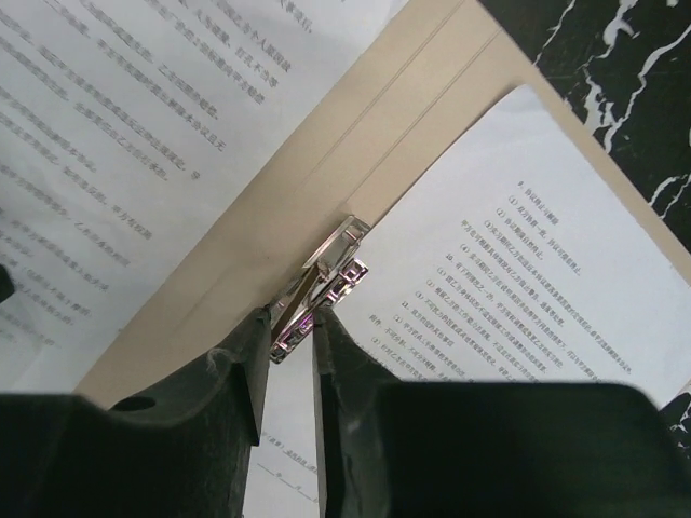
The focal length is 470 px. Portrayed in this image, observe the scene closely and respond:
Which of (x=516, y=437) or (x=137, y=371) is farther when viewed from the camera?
(x=137, y=371)

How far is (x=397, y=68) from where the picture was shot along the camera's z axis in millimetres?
206

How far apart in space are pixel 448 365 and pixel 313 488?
0.357 ft

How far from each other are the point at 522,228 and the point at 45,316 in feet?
0.779

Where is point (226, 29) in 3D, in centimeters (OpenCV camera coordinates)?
(-4.9, -9.4, 18.9)

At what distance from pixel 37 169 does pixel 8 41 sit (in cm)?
5.1

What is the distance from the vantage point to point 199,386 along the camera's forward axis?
81 mm

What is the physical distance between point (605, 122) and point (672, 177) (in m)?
0.050

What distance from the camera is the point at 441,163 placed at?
22.3 centimetres

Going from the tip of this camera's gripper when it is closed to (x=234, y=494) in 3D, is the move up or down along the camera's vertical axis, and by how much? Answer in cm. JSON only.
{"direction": "down", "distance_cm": 3.1}

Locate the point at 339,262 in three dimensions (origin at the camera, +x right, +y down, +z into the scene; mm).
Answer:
(-3, 2, 229)

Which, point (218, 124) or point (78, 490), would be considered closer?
point (78, 490)

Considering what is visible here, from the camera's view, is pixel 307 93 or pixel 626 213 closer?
pixel 307 93

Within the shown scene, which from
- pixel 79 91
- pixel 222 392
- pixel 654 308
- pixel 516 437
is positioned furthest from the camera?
pixel 654 308

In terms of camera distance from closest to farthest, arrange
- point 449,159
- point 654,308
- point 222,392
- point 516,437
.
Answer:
point 516,437
point 222,392
point 449,159
point 654,308

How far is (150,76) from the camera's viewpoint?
0.618ft

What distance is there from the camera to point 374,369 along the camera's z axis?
0.317ft

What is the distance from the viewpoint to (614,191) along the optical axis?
0.797 feet

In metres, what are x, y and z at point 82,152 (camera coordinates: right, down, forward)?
(-0.113, -0.046, 0.193)

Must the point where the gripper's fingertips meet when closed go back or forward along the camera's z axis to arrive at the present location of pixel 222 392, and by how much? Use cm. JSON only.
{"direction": "back", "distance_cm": 6.6}

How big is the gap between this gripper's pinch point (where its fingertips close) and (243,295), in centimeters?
8.5

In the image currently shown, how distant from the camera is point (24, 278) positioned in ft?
0.677

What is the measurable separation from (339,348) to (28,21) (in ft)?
0.593

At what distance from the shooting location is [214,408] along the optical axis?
7.6 cm

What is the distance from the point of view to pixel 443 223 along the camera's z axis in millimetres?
233

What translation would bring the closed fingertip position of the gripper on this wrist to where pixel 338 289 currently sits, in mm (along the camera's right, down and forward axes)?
(15, -4, 83)

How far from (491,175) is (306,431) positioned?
167 millimetres
